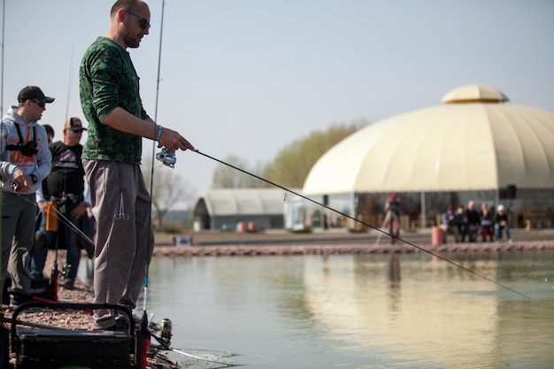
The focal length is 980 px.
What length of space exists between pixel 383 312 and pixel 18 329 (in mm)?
5364

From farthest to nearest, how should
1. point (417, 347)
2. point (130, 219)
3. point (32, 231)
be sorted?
1. point (32, 231)
2. point (417, 347)
3. point (130, 219)

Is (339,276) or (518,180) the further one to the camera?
(518,180)

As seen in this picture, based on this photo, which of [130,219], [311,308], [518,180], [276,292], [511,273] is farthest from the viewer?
[518,180]

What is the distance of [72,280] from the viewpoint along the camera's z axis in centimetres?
1135

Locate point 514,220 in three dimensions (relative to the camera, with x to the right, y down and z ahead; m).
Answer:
(14.60, 2.23, 59.91)

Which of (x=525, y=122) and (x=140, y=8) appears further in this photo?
(x=525, y=122)

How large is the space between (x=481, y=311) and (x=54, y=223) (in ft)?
14.4

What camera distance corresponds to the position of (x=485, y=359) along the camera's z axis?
6352 millimetres

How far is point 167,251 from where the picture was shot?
25.3m

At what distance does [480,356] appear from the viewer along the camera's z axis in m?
6.53

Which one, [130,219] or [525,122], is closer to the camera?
[130,219]

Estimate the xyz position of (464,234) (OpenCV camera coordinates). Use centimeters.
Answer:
(692, 183, 3603)

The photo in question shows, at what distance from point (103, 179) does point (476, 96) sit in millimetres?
68266

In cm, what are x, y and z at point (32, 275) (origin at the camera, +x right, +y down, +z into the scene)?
(-252, 94, 1004)

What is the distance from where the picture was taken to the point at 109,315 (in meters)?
5.59

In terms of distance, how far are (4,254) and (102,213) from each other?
8.50ft

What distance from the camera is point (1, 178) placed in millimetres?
7746

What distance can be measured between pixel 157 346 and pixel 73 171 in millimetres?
4445

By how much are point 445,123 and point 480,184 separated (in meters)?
6.93

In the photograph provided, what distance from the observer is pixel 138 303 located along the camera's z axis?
10.8m

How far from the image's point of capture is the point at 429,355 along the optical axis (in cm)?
668

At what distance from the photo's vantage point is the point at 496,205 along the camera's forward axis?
2363 inches
